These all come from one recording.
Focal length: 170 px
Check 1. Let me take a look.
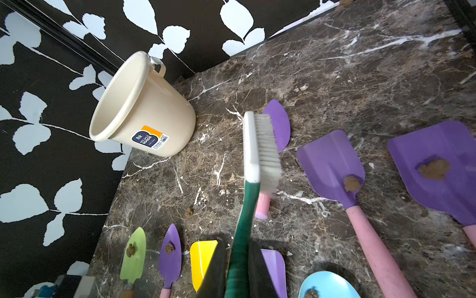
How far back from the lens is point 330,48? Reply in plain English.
Its depth is about 32.5 cm.
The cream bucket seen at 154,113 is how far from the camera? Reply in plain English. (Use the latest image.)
Depth: 35.3 cm.
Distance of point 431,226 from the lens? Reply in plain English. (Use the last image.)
18.1 cm or so.
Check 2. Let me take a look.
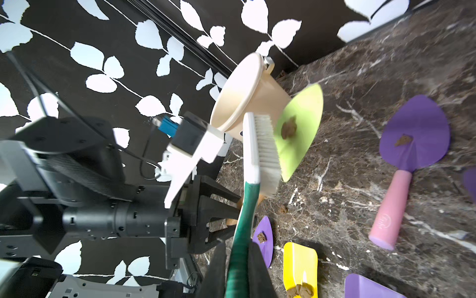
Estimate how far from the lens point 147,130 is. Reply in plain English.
Roughly 65.9 cm from the viewpoint.
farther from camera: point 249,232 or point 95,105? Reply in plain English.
That's point 95,105.
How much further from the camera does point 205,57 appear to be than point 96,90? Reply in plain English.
Roughly 16.5 cm.
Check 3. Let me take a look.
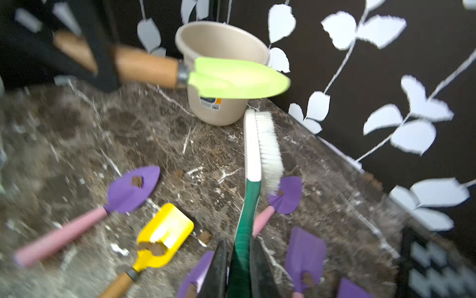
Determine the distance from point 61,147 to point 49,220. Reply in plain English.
Close to 15.1 cm.
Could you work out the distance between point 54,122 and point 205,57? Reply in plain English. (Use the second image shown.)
That's roughly 69.0 cm.
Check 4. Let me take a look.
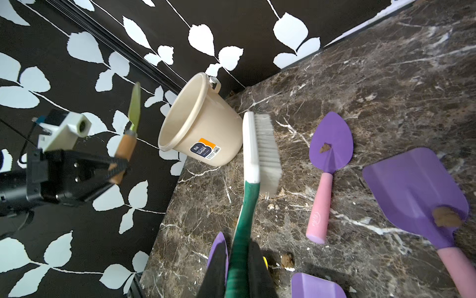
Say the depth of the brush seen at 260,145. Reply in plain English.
14.0 cm, roughly.
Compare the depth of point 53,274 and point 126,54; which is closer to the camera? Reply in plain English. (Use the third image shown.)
Point 126,54 is closest.
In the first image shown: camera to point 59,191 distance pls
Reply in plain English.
The camera is 53.5 cm from point 59,191.
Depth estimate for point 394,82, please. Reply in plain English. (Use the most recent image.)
Estimated at 27.1 cm.
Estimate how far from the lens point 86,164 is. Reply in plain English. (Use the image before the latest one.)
It's about 34.3 cm away.
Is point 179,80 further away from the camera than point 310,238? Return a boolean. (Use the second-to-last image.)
false
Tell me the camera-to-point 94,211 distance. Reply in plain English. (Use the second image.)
Roughly 17.2 cm.
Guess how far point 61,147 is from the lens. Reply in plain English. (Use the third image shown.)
The camera is 35.3 cm from point 61,147.
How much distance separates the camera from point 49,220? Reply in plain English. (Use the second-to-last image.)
Estimated at 27.7 cm.
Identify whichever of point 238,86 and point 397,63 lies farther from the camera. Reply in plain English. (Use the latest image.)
That's point 238,86.
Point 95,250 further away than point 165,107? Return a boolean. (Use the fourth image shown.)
false
